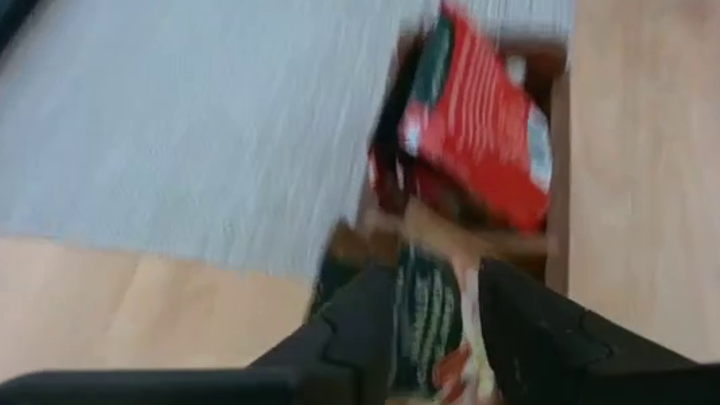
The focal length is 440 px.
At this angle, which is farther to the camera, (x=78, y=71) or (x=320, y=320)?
(x=78, y=71)

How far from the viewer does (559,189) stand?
0.153m

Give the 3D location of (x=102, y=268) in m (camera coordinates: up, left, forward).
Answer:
(-0.032, 0.126, 0.224)

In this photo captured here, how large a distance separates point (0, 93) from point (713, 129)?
1.348ft

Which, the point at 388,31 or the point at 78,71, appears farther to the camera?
the point at 78,71

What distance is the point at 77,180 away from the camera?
24.9 centimetres

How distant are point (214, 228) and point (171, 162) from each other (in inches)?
1.99

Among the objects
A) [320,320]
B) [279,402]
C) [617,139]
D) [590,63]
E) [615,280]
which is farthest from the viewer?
[590,63]

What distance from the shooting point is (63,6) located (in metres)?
0.315

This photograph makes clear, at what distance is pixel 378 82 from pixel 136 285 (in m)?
0.162

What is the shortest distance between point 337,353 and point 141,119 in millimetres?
244

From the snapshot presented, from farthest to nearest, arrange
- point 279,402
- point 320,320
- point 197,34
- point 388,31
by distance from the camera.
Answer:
point 197,34 > point 388,31 > point 320,320 > point 279,402

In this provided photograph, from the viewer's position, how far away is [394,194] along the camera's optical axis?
143mm

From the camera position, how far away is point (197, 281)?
0.214 m

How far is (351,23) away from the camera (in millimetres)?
268

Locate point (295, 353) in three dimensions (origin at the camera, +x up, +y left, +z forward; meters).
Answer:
(-0.021, 0.009, 0.063)

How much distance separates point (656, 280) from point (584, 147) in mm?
70

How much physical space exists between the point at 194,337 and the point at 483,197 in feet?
0.475

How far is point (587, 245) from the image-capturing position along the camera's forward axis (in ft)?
0.622

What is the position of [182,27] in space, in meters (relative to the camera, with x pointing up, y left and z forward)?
(0.114, 0.115, 0.289)

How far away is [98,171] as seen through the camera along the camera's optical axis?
250 mm

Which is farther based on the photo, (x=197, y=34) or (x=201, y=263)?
(x=197, y=34)

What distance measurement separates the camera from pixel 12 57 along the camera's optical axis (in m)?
0.299
